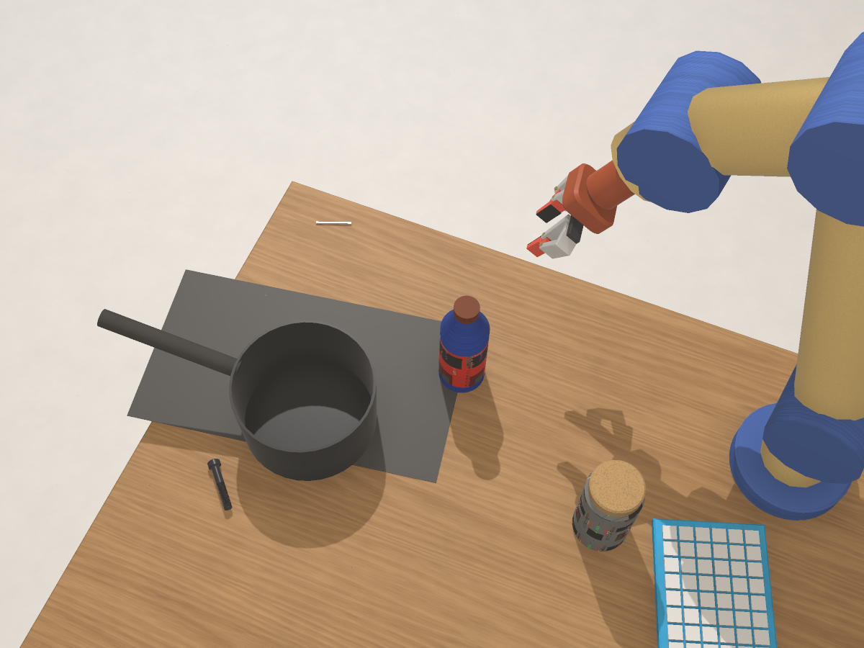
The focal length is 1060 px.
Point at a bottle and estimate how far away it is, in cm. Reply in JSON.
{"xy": [463, 345], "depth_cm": 122.7}
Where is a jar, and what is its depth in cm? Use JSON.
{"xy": [608, 505], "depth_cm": 112.1}
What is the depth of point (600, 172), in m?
1.10
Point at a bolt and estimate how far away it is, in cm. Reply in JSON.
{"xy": [219, 482], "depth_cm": 125.5}
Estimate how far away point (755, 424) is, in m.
1.27
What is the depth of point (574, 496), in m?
1.26
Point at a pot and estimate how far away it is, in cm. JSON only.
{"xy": [288, 392], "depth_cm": 132.3}
